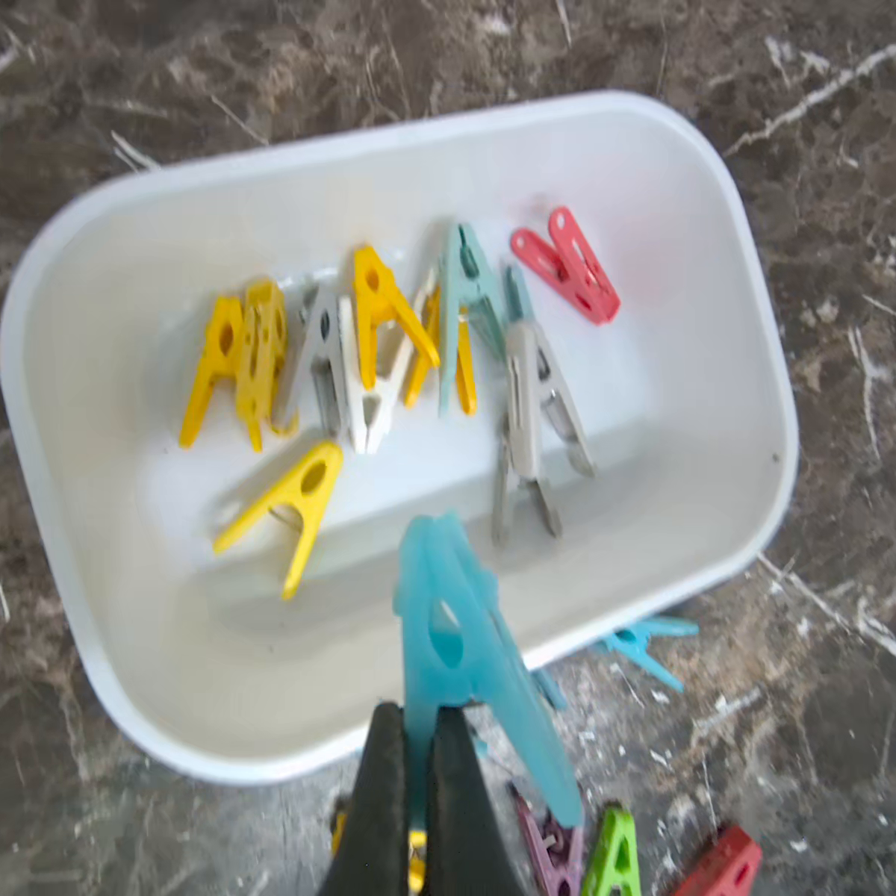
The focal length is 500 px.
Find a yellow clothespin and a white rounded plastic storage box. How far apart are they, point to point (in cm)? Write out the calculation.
Yellow clothespin: at (304, 490), depth ≈ 19.7 cm
White rounded plastic storage box: at (244, 682), depth ≈ 17.4 cm
Gap across the image ≈ 6.3 cm
Depth gap = 19.7 − 17.4 = 2.3 cm
Straight-line distance = √(gap across the image² + depth gap²) = √(6.3² + 2.3²) = 6.7 cm
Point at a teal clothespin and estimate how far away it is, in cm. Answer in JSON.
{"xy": [463, 664], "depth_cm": 7.8}
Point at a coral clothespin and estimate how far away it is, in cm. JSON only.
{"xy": [567, 266], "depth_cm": 21.5}
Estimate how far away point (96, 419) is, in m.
0.16
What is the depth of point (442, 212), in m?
0.20
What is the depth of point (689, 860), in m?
0.24
